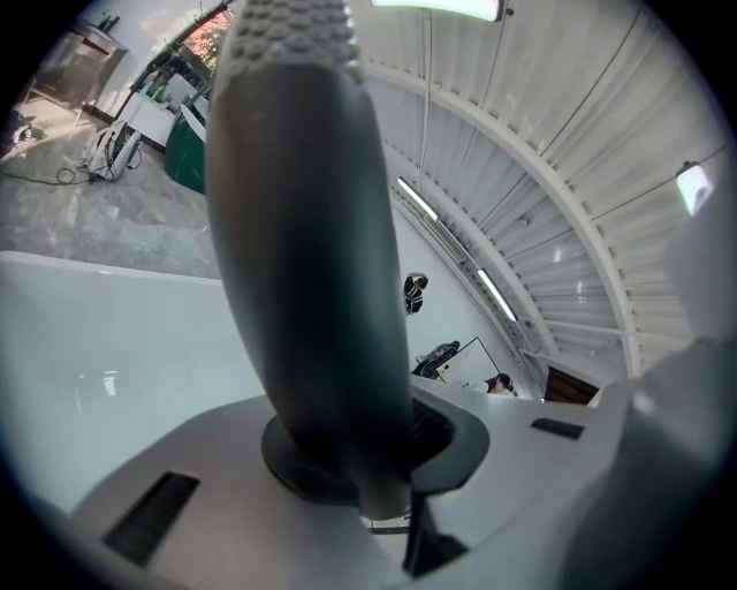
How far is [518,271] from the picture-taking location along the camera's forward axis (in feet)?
7.423

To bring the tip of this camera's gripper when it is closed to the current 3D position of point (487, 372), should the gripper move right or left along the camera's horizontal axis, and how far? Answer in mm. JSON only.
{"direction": "right", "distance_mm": 2025}

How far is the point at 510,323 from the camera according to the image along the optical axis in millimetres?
3348

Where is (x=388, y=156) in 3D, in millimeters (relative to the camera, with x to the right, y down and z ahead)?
(395, -2667, 2946)

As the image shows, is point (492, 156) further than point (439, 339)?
No

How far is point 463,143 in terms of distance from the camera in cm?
156.3

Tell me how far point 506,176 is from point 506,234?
899 millimetres

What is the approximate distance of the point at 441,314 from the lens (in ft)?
13.104

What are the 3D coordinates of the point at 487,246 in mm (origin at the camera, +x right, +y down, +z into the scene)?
(1955, -725, 2492)

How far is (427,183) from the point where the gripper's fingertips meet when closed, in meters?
3.451

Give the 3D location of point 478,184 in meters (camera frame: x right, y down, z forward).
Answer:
(1.464, -1.406, 1.887)

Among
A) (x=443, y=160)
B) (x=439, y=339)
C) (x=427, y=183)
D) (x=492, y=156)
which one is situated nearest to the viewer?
(x=492, y=156)

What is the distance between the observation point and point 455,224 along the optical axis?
3112mm

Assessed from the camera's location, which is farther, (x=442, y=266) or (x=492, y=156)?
(x=442, y=266)

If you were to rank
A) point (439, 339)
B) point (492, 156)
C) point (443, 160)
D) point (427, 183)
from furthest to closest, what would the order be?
point (439, 339), point (427, 183), point (443, 160), point (492, 156)

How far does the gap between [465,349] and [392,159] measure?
377.4cm

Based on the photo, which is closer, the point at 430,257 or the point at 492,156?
the point at 492,156

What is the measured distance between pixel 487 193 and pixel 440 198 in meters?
0.958

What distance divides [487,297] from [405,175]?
11.234 ft

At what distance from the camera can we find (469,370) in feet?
8.242

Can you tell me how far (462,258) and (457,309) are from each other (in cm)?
128.8

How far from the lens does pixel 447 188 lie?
8.345 ft

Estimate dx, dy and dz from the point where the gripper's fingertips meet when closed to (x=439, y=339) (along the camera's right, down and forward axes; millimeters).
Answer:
(1702, 1145, 3852)

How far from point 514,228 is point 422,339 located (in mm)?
3061

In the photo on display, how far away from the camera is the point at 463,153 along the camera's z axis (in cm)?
169.6

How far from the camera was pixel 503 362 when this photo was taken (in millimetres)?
3571

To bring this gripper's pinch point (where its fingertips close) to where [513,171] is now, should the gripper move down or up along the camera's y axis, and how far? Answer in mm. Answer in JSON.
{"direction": "up", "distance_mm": 1298}
